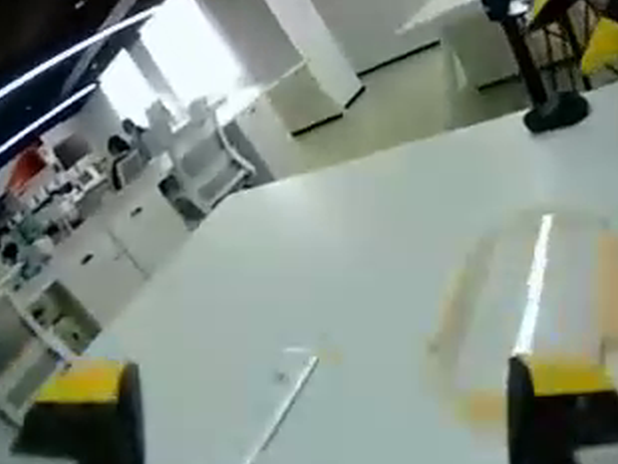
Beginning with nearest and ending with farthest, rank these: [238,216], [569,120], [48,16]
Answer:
[569,120] → [238,216] → [48,16]

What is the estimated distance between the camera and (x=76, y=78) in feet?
16.392

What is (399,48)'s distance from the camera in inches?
181.77

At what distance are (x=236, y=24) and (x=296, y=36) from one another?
73.8 cm

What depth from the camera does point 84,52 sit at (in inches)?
184.22

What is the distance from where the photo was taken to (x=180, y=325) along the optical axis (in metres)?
0.661

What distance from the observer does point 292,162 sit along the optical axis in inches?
127.35

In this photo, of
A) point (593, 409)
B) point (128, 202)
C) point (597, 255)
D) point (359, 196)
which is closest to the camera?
point (593, 409)

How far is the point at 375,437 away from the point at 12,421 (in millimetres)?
2062

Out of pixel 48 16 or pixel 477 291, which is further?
pixel 48 16

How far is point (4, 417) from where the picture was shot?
1507 mm

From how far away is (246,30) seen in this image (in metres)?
4.203

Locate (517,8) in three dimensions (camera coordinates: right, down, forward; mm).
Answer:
(368, -381, 596)

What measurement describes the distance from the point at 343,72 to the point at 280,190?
3.962m

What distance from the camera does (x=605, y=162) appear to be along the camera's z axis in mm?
376

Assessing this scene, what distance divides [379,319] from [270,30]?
4300 mm

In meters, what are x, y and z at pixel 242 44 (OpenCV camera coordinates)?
(-0.763, -2.071, 4.330)

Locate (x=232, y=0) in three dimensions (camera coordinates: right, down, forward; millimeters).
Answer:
(-860, -2485, 4031)

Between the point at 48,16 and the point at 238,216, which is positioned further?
the point at 48,16

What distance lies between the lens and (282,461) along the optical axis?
1.101ft

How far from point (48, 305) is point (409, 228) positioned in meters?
2.248

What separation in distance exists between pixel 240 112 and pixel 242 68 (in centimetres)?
195.8

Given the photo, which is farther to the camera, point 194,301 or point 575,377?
point 194,301
